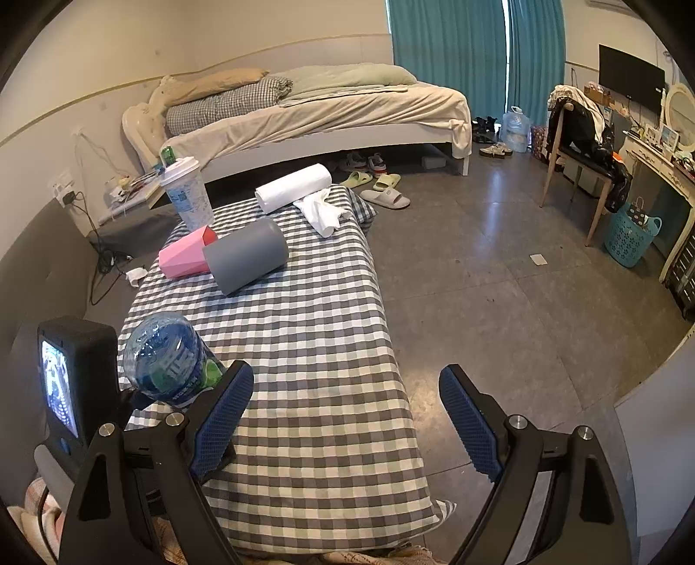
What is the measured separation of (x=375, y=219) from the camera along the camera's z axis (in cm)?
130.2

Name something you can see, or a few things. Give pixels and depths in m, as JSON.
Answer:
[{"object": "white paper roll", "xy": [293, 187], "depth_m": 0.458}, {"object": "bed", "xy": [326, 117], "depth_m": 1.286}, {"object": "checked table", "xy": [304, 348], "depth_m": 0.269}]

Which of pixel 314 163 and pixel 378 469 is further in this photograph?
pixel 314 163

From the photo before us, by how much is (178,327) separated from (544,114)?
3637 millimetres

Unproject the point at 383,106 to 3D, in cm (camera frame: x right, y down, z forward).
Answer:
(20.6, -106.4, 125.8)

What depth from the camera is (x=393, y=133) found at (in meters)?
1.370

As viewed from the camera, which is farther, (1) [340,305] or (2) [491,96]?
(2) [491,96]

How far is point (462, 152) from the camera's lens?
1.439m

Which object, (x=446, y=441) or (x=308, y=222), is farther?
(x=446, y=441)

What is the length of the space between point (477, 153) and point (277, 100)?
66.59 inches

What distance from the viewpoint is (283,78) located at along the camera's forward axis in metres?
1.370

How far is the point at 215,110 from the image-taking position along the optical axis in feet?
4.116

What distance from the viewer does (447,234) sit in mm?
1170

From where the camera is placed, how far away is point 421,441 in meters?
0.608

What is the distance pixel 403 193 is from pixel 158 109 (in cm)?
182.4

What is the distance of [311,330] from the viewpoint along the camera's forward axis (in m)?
0.284

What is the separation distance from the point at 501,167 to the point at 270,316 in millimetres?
2191

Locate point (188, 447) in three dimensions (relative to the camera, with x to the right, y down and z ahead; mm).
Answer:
(-49, 48, 62)
